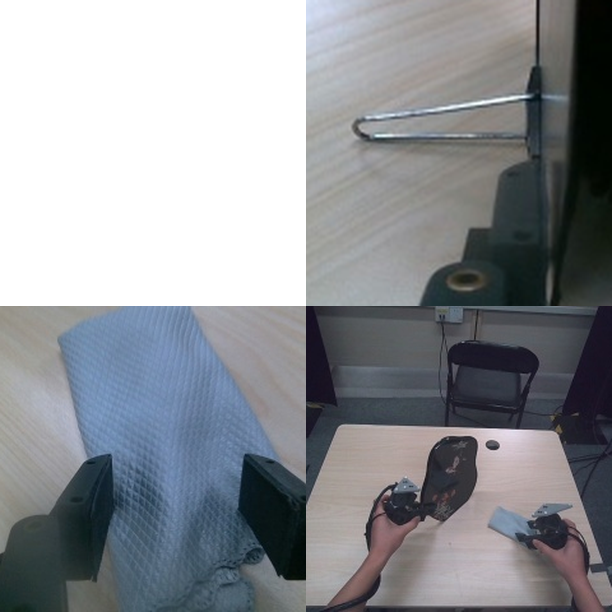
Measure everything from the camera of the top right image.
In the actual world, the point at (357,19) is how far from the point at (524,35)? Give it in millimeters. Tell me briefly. Straight line: 82 millimetres.
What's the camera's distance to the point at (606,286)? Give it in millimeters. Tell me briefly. About 69 millimetres from the camera.
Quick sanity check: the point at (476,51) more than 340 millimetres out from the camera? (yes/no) No
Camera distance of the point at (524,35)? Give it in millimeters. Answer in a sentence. The camera is 255 millimetres from the point at (524,35).
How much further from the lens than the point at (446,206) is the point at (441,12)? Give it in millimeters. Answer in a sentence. The point at (441,12) is 65 millimetres farther back.
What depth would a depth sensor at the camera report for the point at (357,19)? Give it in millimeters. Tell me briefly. Depth: 250 millimetres.
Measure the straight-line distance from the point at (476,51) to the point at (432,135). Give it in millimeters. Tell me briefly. About 57 millimetres.
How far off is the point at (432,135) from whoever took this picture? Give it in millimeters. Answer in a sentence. I'd say 212 millimetres.
